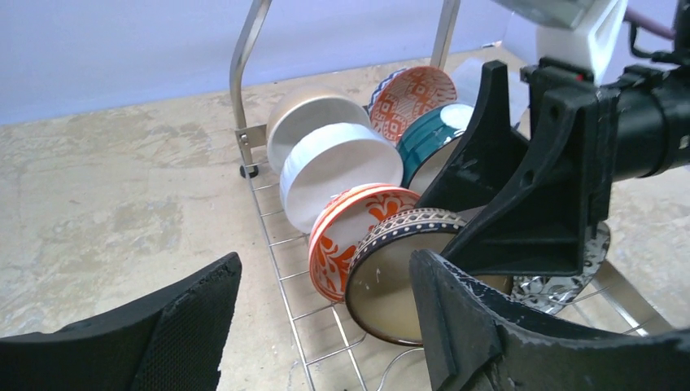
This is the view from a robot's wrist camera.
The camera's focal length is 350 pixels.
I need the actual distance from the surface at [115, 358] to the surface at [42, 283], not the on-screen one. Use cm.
My estimate is 37.1 centimetres.
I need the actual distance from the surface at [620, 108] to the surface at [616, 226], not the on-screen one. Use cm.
My estimate is 33.3 centimetres.
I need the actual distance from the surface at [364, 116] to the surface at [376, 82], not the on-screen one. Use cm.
My estimate is 30.9 centimetres.
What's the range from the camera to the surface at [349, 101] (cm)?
I'd estimate 34.4 centimetres.
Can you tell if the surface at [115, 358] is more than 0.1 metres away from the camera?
no
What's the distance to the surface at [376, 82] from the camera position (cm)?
I'd say 63.6 centimetres.
